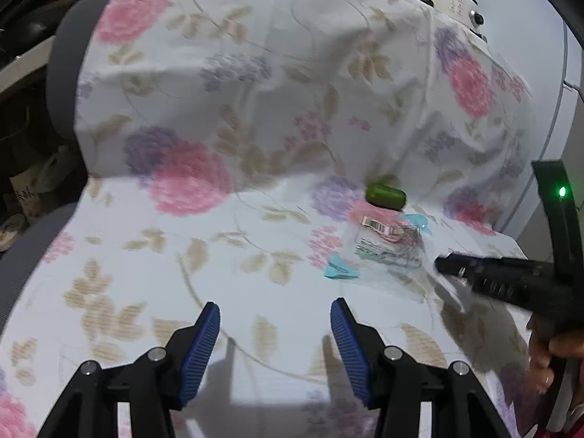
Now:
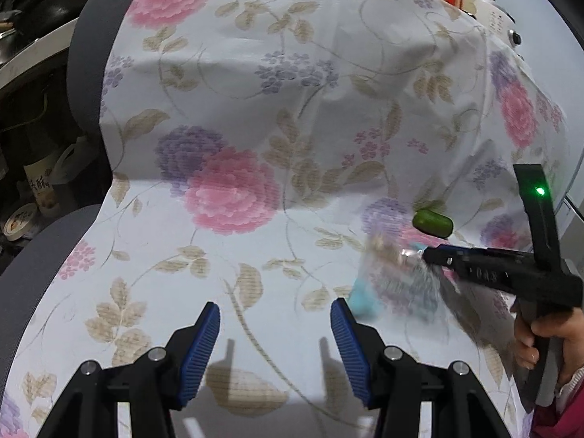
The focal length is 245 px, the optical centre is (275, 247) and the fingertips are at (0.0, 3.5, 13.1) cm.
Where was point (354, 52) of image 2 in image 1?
[285, 45]
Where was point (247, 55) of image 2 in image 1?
[191, 60]
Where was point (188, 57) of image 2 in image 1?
[143, 67]
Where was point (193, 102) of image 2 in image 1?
[149, 105]
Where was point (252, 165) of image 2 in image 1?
[204, 155]
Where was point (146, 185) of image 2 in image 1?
[116, 181]
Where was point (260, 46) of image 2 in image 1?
[202, 51]
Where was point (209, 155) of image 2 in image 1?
[167, 150]
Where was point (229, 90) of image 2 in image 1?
[178, 92]
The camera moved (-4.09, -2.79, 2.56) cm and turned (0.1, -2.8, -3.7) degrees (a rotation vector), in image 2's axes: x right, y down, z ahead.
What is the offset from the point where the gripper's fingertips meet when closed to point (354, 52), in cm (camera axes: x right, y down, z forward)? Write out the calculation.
Match in image 1: (285, 45)
Lens distortion: too large to triangulate
Depth ≈ 17.0 cm
Right of the camera ≈ 7.6 cm
Down from the camera ≈ -18.7 cm
From the fingertips = (right, down, depth) - fingertips = (7.6, -18.7, 17.0) - (0.0, 3.5, 13.1) = (7.6, -22.2, 3.9) cm
If I closed now, would that point be between the fingertips? no
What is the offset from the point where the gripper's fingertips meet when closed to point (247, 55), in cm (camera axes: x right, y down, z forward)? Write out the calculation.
Match in image 1: (191, 60)
Lens distortion: too large to triangulate
Depth ≈ 17.3 cm
Right of the camera ≈ -2.5 cm
Down from the camera ≈ -17.6 cm
From the fingertips = (right, down, depth) - fingertips = (-2.5, -17.6, 17.3) - (0.0, 3.5, 13.1) = (-2.5, -21.1, 4.2) cm
If I closed now, would that point be between the fingertips? no
